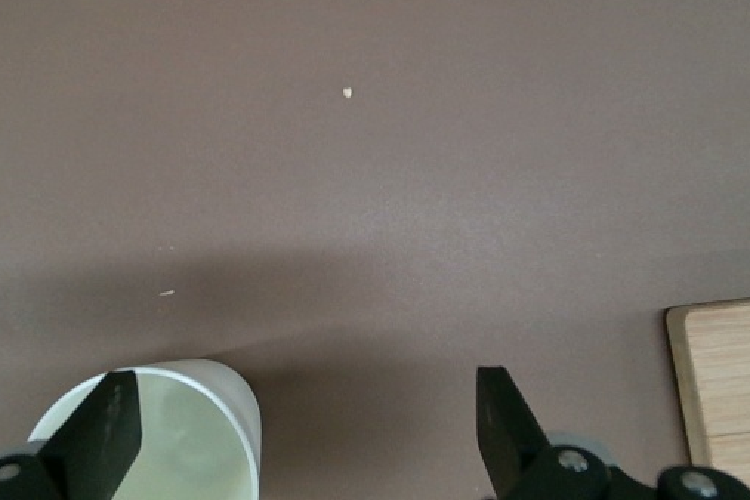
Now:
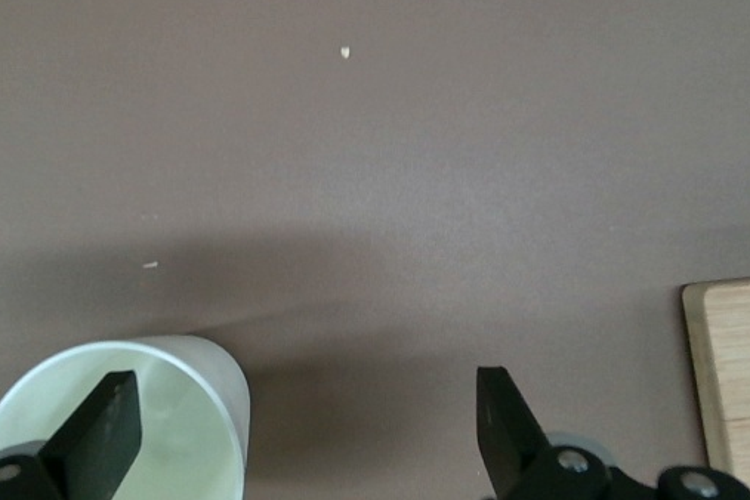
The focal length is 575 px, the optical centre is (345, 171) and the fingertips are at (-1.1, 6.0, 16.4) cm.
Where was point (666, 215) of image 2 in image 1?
[649, 242]
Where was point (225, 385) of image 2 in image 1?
[238, 405]
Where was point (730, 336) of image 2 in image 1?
[710, 357]
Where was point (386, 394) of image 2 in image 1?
[390, 414]
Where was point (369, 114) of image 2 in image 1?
[369, 150]
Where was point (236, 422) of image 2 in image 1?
[250, 440]
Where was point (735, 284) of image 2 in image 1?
[715, 307]
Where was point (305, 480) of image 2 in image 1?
[315, 496]
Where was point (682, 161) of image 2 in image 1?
[664, 192]
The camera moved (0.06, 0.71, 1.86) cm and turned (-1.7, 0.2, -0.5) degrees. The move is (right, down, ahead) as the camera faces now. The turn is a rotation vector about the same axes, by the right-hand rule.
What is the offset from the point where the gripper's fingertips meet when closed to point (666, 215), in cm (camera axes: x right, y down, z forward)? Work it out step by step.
In image 1: (649, 242)
Lens distortion: small
Without the rotation = (649, 242) rotated by (1.7, -0.2, 0.5) degrees = (645, 227)
Shift in x = 645 - 666 = -21 px
Pixels from centre = 645 - 345 = 300 px
Depth = (focal length * move right - pixels from centre * move ahead) / shift = (575 * 0.06 - 300 * 1.86) / (-21) = (34.5 - 558) / (-21) = -523.5 / (-21) = 24.9 cm
Right of the camera = (x - centre x) * depth / focal length = (666 - 345) * 24.9 / 575 = 13.9 cm
Down from the camera = (y - centre y) * depth / focal length = (215 - 171) * 24.9 / 575 = 1.9 cm
From the fingertips = (right, down, depth) - fingertips = (13.9, 1.9, 24.9) - (-1.1, 6.0, 16.4) = (15.0, -4.1, 8.5) cm
Between the fingers? no
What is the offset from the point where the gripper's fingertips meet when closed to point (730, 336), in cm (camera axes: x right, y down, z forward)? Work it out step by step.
In image 1: (710, 357)
Lens distortion: small
Without the rotation = (710, 357) rotated by (1.7, -0.2, 0.5) degrees = (702, 341)
Shift in x = 702 - 730 = -28 px
Pixels from centre = 702 - 345 = 357 px
Depth = (focal length * move right - pixels from centre * move ahead) / shift = (575 * 0.06 - 357 * 1.86) / (-28) = (34.5 - 664.02) / (-28) = -629.52 / (-28) = 22.5 cm
Right of the camera ~ 15.3 cm
Down from the camera ~ 6.6 cm
From the fingertips = (right, down, depth) - fingertips = (15.3, 6.6, 22.5) - (-1.1, 6.0, 16.4) = (16.4, 0.6, 6.1) cm
Between the fingers? no
